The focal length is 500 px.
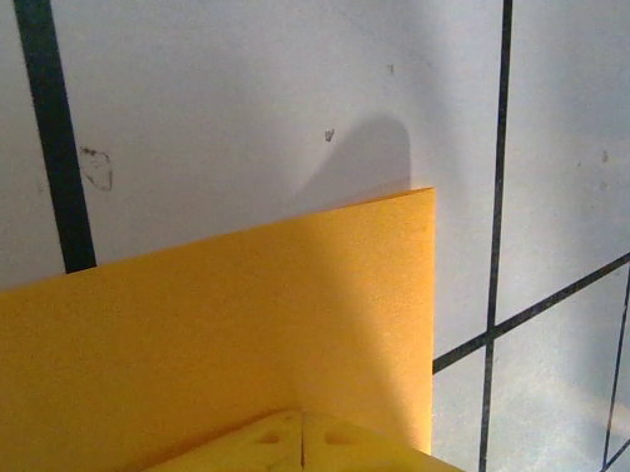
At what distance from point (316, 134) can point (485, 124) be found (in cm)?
5.1

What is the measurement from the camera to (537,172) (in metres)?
0.137

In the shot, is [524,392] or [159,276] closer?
[159,276]

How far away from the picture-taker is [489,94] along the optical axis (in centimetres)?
11.7

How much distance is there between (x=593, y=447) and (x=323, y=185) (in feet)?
0.628

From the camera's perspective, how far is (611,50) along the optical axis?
0.508ft

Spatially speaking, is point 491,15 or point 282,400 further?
point 491,15

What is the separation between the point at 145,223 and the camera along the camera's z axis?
2.66 inches

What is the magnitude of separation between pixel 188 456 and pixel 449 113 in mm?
84

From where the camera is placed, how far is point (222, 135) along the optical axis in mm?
73

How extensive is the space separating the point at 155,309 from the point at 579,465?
0.662 ft

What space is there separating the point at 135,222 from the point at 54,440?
0.031m

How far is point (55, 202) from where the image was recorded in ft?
0.196

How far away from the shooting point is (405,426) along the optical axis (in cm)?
11.3

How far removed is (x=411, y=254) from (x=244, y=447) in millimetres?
52

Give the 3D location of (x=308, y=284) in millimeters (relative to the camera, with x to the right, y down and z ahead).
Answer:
(-1, 9, 88)

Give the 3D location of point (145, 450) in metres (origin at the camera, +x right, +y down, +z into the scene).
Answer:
(-0.025, 0.032, 0.071)

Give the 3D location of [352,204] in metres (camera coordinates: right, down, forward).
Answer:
(0.007, -0.006, 0.093)

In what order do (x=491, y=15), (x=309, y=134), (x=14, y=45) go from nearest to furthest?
1. (x=14, y=45)
2. (x=309, y=134)
3. (x=491, y=15)

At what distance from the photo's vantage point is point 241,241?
0.255 feet

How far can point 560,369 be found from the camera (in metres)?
0.171

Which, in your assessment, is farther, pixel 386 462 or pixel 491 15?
pixel 491 15

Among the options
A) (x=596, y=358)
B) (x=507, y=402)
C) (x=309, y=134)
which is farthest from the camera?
(x=596, y=358)
